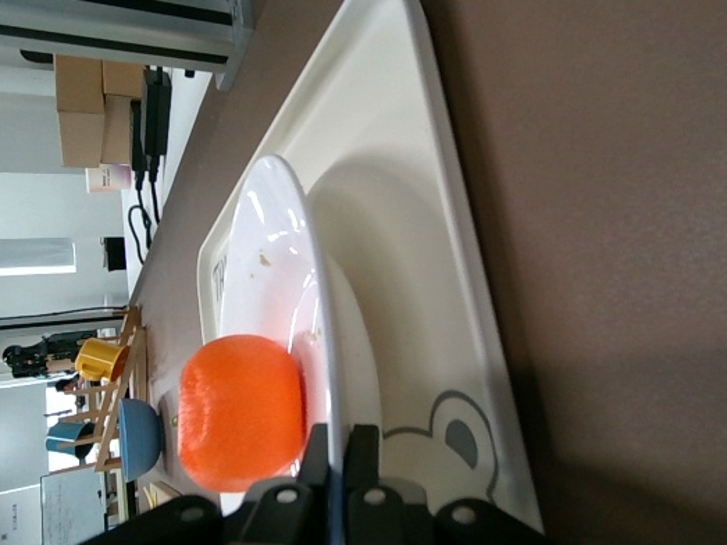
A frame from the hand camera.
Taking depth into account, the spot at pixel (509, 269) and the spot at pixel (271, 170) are 11 centimeters apart.
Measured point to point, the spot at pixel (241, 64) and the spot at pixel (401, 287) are 27 centimeters apart.
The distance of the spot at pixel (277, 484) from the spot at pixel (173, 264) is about 65 centimeters.
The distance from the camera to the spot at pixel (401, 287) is 21 centimeters.
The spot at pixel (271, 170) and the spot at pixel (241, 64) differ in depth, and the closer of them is the spot at pixel (271, 170).
